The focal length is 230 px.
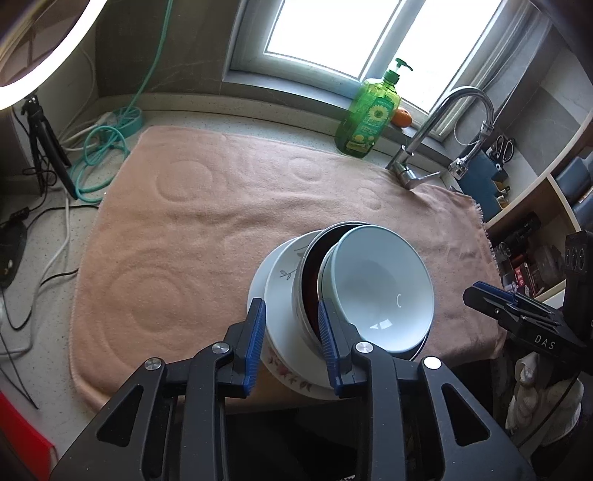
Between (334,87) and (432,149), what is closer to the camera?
(334,87)

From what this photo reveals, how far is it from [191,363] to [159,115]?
0.578 m

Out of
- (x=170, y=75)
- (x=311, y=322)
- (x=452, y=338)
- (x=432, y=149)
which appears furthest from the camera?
(x=432, y=149)

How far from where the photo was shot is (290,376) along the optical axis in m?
0.198

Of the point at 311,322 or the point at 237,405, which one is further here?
the point at 237,405

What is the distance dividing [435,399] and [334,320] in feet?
0.191

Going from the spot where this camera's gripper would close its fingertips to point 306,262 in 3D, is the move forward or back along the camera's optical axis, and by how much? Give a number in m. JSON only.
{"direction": "forward", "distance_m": 0.047}

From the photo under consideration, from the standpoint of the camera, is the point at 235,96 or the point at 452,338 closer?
the point at 452,338

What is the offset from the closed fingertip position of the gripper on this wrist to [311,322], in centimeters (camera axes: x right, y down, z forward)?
(1.4, 2.1, 2.8)

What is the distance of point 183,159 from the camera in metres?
0.321

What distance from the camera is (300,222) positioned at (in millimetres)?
327

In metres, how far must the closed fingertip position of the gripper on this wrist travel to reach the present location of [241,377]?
0.066

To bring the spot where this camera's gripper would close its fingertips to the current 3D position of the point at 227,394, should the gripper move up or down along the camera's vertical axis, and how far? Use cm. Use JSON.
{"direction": "down", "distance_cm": 1.8}

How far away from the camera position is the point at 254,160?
36.5cm

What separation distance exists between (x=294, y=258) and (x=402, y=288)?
0.112m

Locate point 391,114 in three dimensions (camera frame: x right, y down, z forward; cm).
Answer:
(22.6, -30.0, 42.2)

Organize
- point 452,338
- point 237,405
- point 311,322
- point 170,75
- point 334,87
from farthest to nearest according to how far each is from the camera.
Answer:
1. point 334,87
2. point 170,75
3. point 452,338
4. point 237,405
5. point 311,322

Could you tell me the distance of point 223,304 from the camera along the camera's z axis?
0.240 meters

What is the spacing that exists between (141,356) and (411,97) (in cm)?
98.5

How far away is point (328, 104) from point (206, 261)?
0.484 meters

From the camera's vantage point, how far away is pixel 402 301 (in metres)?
0.185

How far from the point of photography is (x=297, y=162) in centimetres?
39.9

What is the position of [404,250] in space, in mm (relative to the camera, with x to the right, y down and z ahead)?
(106, 4, 196)

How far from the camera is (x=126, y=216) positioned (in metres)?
0.246

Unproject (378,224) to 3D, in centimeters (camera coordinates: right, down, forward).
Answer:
(15.1, -3.8, 37.8)

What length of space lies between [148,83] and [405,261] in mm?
637

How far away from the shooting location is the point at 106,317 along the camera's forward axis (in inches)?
7.22
